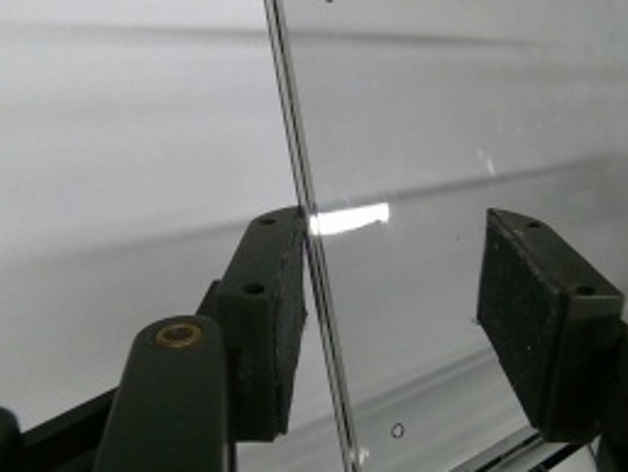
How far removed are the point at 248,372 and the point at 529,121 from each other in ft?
0.52

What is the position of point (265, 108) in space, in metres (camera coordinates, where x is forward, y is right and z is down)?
(0.185, -0.016, -0.043)

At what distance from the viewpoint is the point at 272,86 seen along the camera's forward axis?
19.0 centimetres

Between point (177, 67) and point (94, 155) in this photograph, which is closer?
point (94, 155)

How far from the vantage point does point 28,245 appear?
5.50 inches

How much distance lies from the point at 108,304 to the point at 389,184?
8.3 cm

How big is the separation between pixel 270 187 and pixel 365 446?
0.279ft

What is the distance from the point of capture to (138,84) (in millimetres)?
169

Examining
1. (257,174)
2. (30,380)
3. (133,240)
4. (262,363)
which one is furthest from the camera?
(257,174)

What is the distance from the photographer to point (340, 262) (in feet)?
0.46

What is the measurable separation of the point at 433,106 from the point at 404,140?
1.8 cm

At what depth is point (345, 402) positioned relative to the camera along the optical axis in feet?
0.46

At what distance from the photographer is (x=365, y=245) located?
146 mm

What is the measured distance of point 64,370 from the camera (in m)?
0.13

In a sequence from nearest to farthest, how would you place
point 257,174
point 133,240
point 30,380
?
1. point 30,380
2. point 133,240
3. point 257,174

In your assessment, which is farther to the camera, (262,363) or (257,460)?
(257,460)

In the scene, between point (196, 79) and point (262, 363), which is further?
point (196, 79)

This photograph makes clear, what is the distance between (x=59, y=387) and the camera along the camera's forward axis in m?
0.13

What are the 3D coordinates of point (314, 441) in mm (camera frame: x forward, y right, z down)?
(149, 0, 58)

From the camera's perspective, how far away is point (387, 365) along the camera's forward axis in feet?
0.47

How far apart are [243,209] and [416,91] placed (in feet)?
0.22

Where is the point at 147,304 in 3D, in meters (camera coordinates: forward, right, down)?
(0.146, -0.044, 0.019)
